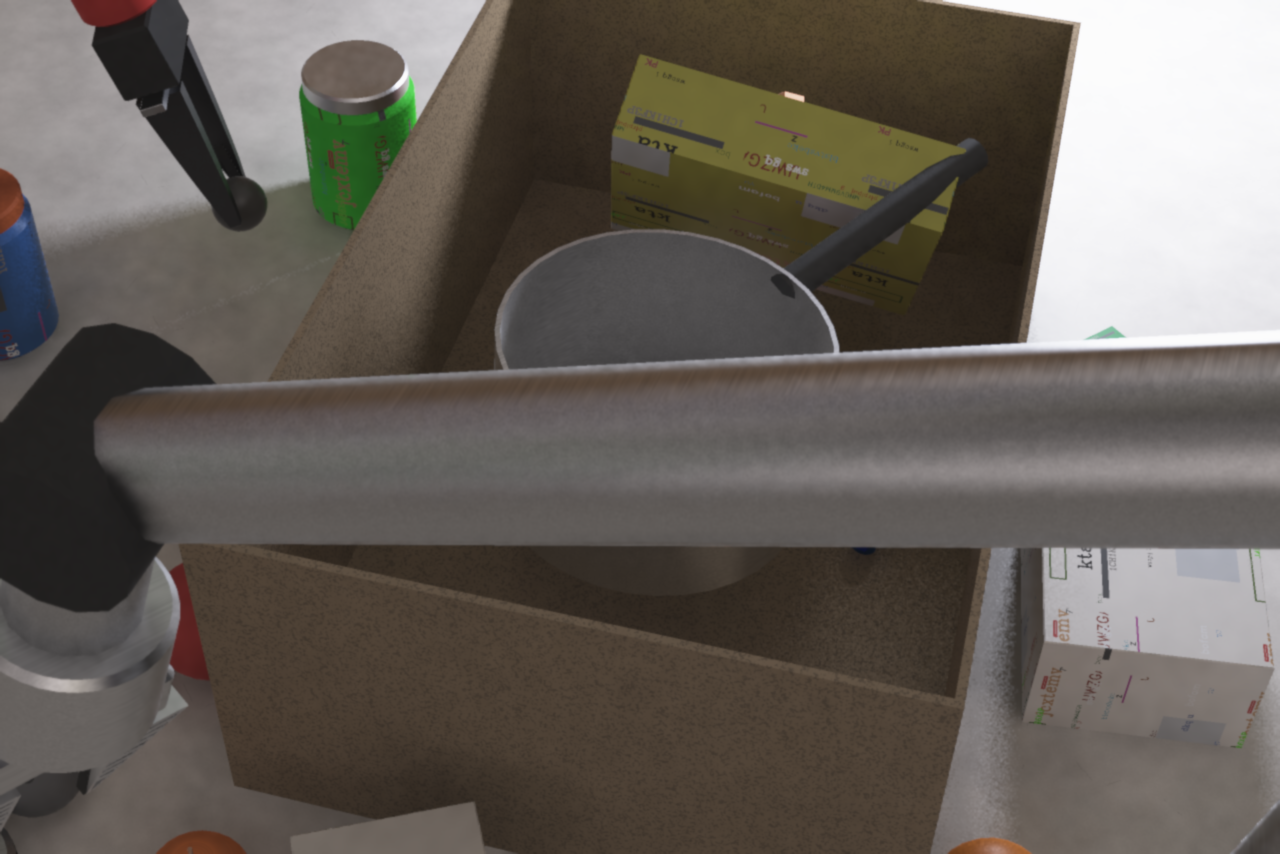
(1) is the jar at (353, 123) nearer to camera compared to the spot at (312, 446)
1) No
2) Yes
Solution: 1
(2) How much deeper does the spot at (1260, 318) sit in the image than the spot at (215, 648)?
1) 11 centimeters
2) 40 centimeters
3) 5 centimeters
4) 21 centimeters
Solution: 2
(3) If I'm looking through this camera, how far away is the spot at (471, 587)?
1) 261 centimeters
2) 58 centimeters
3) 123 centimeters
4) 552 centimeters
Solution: 3
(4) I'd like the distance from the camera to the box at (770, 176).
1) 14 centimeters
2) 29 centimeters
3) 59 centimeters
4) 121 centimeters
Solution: 4
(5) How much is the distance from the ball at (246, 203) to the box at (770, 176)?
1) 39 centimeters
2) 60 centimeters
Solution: 1
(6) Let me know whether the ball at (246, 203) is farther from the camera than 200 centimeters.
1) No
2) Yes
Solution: 1
